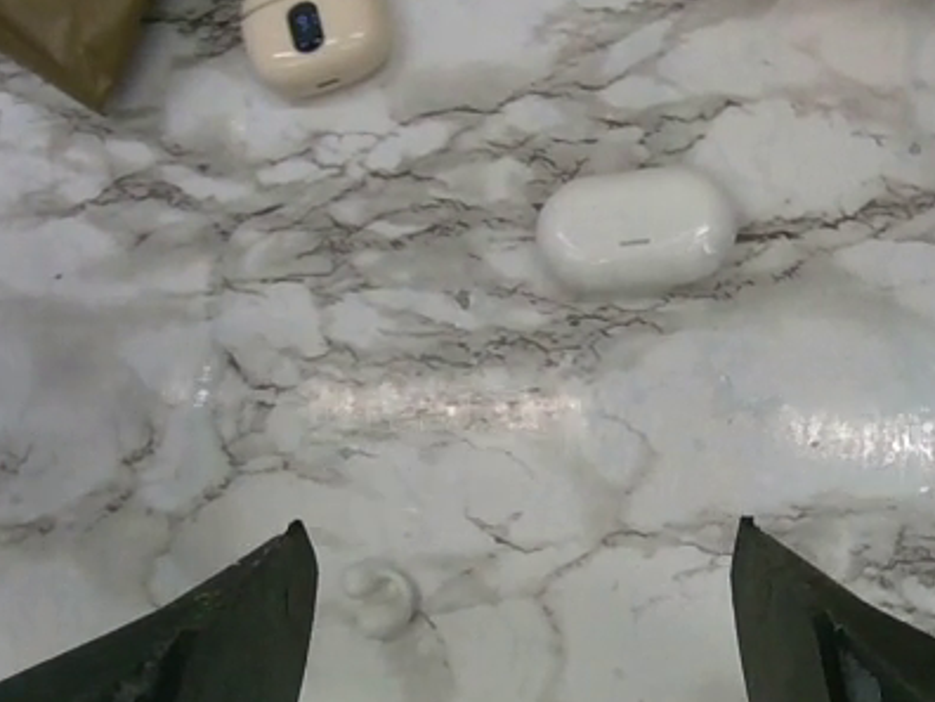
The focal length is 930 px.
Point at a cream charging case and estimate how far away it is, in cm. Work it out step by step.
Location: (312, 20)
Endpoints: (247, 51), (384, 6)
Span in the image = √((384 − 247)² + (51 − 6)²) = 144 px
Actual span ≈ 5.3 cm
Depth = focal length × actual span / span in the image = 930 × 5.3 / 144 = 34.2 cm
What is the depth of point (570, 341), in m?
0.330
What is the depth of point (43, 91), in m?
0.372
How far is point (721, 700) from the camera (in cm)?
31.2
